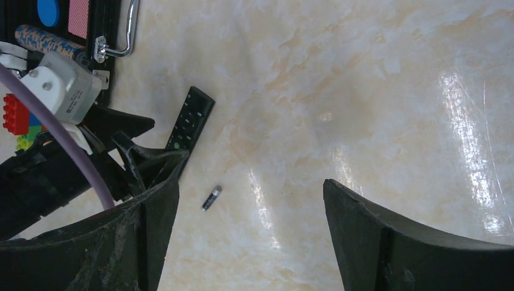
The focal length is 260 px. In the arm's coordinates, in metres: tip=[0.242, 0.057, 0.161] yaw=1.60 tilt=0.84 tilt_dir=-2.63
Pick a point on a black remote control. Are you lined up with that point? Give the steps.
Black remote control: at (199, 103)
Spot straight below the gripper: (317, 148)
Offset right in the picture: about -0.145 m
Offset up in the picture: about 0.048 m
Picture right, in the arm's axes = (cos(yaw), sin(yaw)) = (cos(1.60), sin(1.60)) = (-0.029, 1.000)
Picture up, in the arm's axes = (-sin(yaw), cos(yaw)) = (-1.000, -0.029)
Move = offset right * picture right + offset up * picture up = -0.145 * (-0.029, 1.000) + 0.048 * (-1.000, -0.029) = (-0.044, -0.146) m
Goal = tip + move = (0.242, 0.057) + (-0.044, -0.146) = (0.198, -0.089) m
Distance to move = sqrt((-0.044)^2 + (-0.146)^2) = 0.152 m
Lined up (within 0.02 m)? 0.152 >= 0.02, so no
